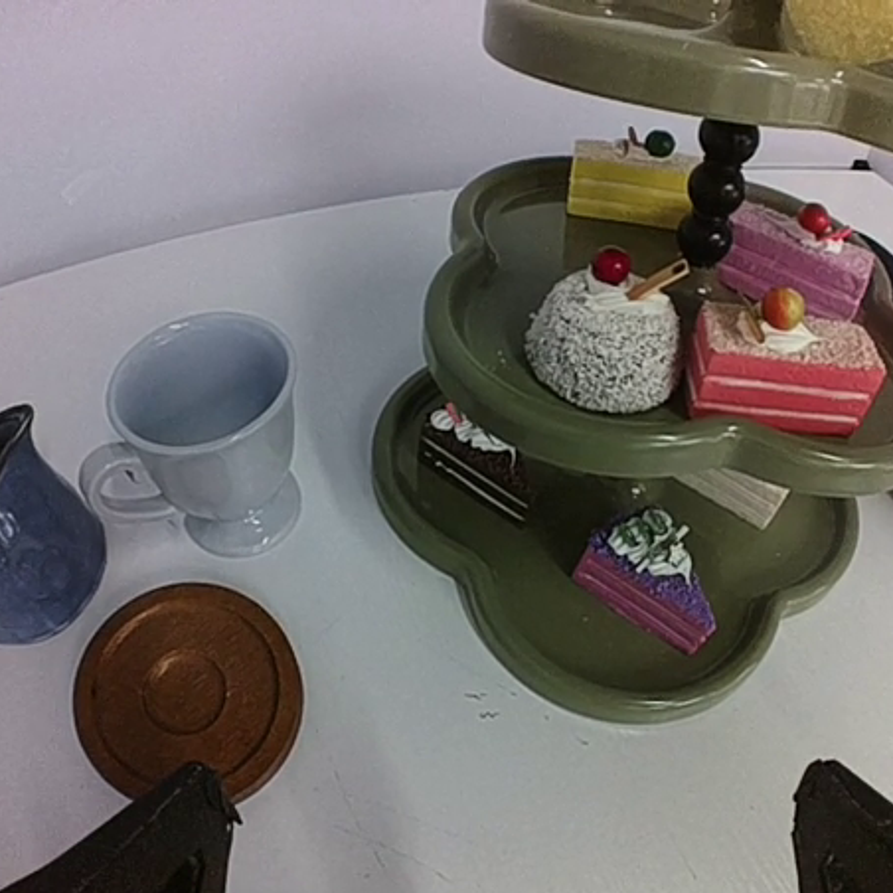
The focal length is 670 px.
[request] Which horizontal direction in the frame leads the dark-blue cup located at (10, 534) to the white cup located at (200, 400)?
[reply] right
[request] From the brown saucer located at (186, 676), in which camera directions and by how much does the dark-blue cup located at (10, 534) lie? Left/right, up/down, forward/back please. No need to be exact.
[reply] 8 centimeters to the left, 6 centimeters up, 3 centimeters back
[request] As pictured, are the gripper fingers to the right or the left of the olive-green three-tier stand located at (700, 58)?
[reply] left
[request] Depth check: is the olive-green three-tier stand located at (700, 58) closer to or farther from the camera than the dark-blue cup located at (10, 534) is? Answer closer or farther.
[reply] closer
